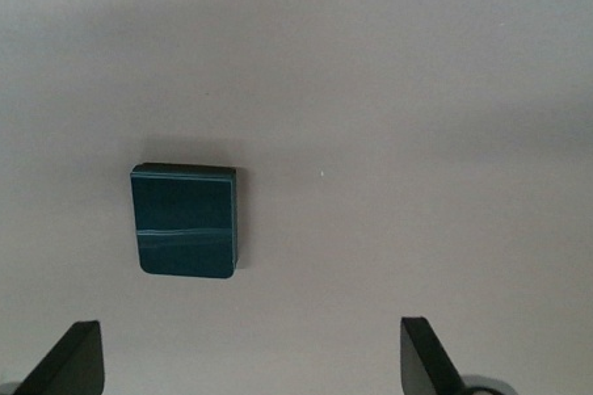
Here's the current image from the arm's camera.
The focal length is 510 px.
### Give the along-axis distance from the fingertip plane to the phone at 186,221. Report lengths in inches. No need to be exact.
7 inches

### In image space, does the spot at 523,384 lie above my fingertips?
no

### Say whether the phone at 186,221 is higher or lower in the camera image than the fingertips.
higher

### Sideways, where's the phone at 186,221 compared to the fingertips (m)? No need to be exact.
0.06 meters left

